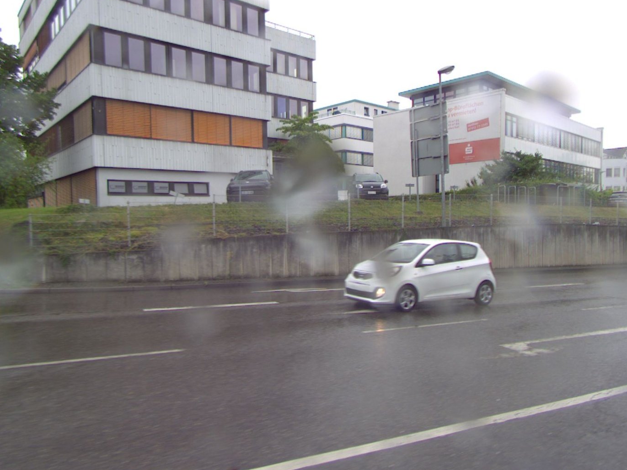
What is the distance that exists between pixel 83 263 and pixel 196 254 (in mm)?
3104

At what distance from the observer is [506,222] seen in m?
20.5

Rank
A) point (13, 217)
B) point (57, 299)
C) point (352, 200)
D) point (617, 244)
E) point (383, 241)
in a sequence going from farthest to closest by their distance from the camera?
point (617, 244)
point (352, 200)
point (383, 241)
point (13, 217)
point (57, 299)

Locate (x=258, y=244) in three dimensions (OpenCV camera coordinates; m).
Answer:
(-1.77, 0.30, 14.19)

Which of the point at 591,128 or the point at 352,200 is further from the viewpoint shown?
the point at 591,128

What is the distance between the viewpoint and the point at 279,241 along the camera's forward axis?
47.8ft

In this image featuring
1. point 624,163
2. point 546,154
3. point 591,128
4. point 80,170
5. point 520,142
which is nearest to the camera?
point 80,170

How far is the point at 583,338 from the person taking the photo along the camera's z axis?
286 inches

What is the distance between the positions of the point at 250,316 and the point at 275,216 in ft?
12.3

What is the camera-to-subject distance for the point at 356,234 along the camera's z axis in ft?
53.2

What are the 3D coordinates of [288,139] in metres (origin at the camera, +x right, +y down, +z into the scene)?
(-1.82, -6.47, 31.71)

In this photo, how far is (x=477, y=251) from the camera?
1057 cm

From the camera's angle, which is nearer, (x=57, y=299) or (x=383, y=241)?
(x=57, y=299)

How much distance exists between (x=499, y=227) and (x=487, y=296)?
1030 cm

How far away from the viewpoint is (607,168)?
272ft

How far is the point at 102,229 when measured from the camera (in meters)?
12.9

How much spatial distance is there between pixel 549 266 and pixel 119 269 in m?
18.6

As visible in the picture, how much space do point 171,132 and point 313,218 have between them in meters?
10.9

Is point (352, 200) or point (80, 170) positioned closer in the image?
point (352, 200)

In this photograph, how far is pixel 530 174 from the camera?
125 ft

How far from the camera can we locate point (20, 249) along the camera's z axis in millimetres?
11191

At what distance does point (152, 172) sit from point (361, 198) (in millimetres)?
10841

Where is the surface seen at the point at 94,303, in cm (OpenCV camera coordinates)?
(-594, 179, 1175)
